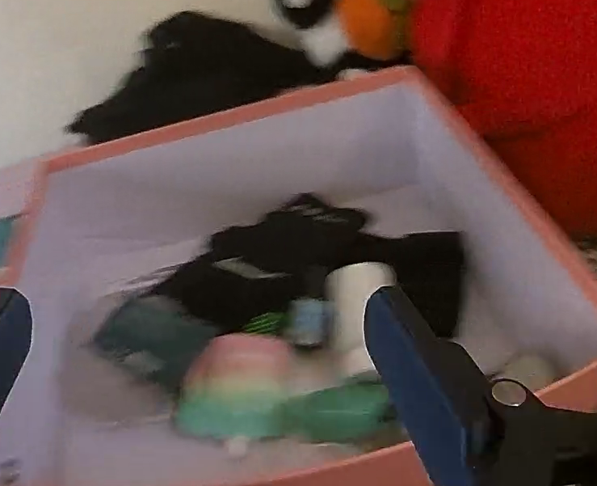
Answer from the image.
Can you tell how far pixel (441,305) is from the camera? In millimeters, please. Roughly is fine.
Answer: 376 mm
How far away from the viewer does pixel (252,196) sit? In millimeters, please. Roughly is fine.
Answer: 477 mm
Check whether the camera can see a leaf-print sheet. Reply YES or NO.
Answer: NO
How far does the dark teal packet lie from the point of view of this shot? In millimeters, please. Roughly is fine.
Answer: 349 mm
